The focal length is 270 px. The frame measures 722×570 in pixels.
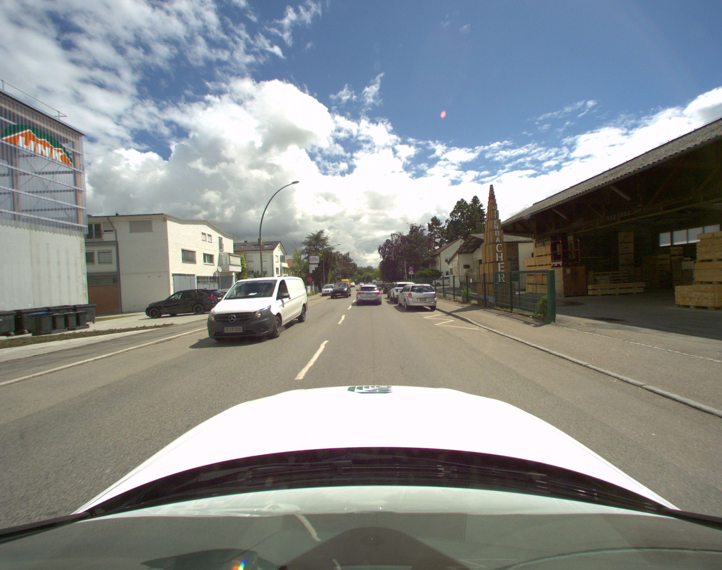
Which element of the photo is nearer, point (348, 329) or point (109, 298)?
point (348, 329)

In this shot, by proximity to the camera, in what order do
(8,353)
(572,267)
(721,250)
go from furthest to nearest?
1. (572,267)
2. (721,250)
3. (8,353)

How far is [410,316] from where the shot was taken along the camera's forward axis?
12.2m

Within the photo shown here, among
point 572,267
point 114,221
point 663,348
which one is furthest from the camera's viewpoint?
point 114,221

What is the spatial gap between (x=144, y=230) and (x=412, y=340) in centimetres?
3191

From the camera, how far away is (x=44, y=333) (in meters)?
12.9

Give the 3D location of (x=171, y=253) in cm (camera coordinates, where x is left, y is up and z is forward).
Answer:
(2026, 309, 2809)

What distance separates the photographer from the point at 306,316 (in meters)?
11.7

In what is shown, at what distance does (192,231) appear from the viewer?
3179 centimetres

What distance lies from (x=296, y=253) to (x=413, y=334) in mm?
58674

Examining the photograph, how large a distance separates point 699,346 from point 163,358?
11.3 metres

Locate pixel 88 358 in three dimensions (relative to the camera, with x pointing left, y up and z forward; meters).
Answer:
(6.65, -1.78, 6.46)

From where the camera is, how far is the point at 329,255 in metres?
55.9

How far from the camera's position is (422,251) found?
62450 millimetres

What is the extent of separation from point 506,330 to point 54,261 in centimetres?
2468

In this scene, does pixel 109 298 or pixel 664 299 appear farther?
pixel 109 298

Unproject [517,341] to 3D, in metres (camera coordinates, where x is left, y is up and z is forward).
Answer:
(-3.89, -1.47, 6.94)

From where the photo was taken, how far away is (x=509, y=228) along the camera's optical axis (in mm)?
22746

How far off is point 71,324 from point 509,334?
2065cm

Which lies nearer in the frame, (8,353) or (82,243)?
(8,353)

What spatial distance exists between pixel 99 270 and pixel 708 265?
44143mm

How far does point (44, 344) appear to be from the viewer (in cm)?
964

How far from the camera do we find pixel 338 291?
29752 mm
